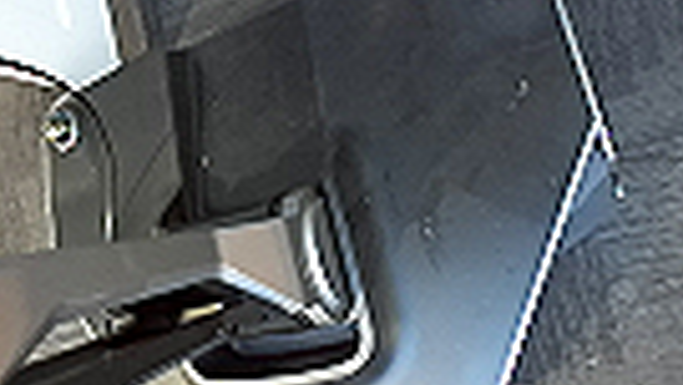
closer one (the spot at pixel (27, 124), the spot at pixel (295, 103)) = the spot at pixel (295, 103)
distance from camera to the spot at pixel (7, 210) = 99.3cm
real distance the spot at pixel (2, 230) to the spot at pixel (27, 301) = 107.4cm
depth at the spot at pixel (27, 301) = 16.7cm
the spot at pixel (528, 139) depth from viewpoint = 39.7cm
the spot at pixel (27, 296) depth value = 16.8cm
